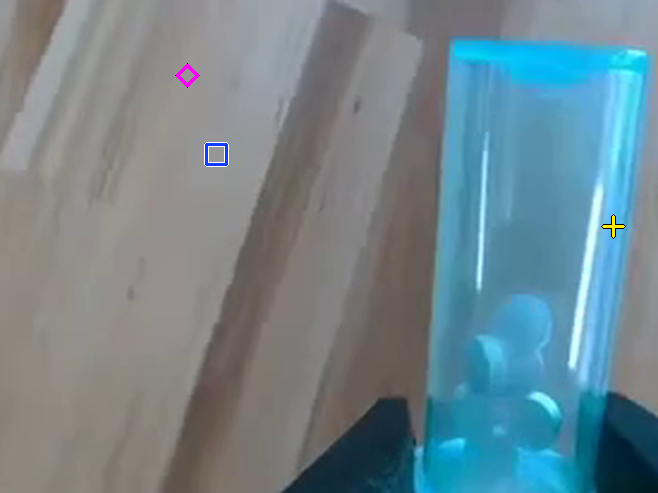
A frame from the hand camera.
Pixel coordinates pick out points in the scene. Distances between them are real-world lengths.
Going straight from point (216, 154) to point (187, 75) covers 0.032 meters.
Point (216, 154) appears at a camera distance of 0.303 meters.
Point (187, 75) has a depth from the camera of 0.307 meters.
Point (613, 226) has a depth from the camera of 0.095 meters.
